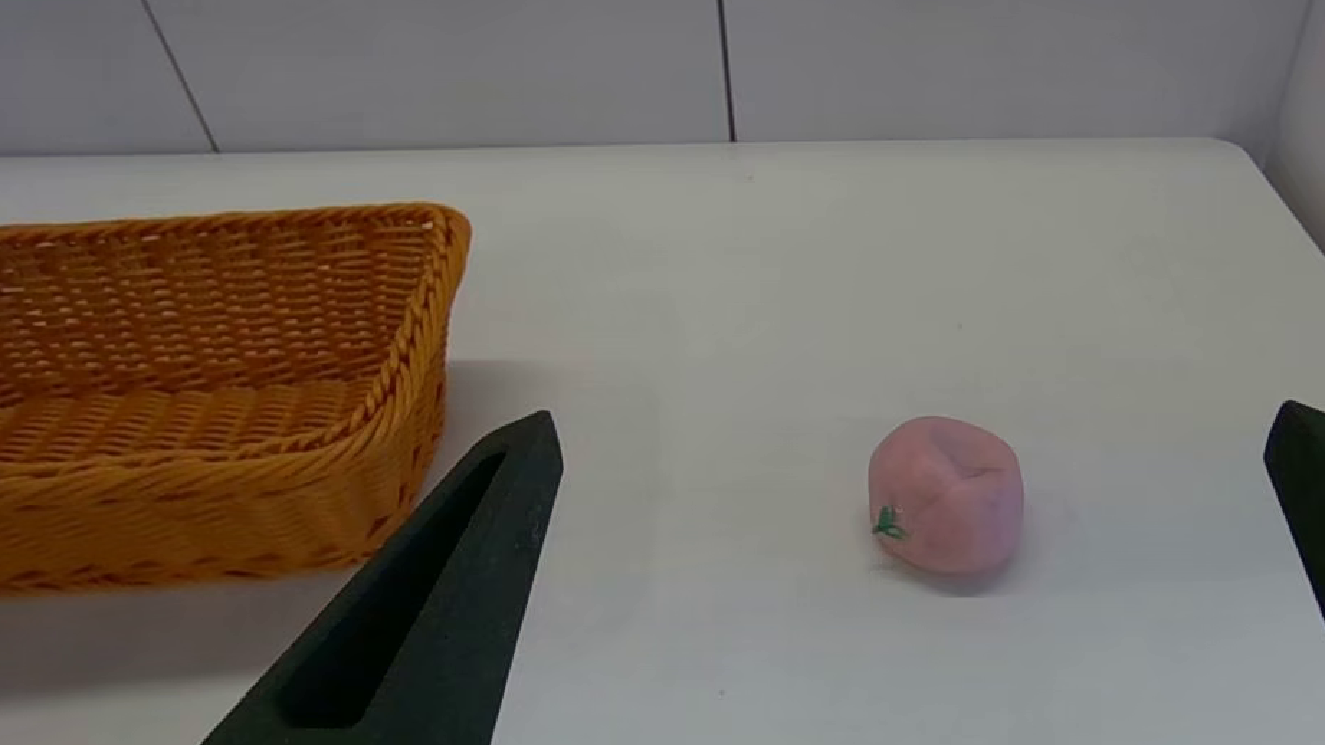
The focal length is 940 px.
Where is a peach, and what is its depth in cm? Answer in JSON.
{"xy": [945, 496], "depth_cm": 35.3}
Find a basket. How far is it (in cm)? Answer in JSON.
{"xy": [163, 384], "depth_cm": 47.5}
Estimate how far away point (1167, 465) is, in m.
0.42
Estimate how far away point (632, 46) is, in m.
0.61
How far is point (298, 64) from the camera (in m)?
0.62
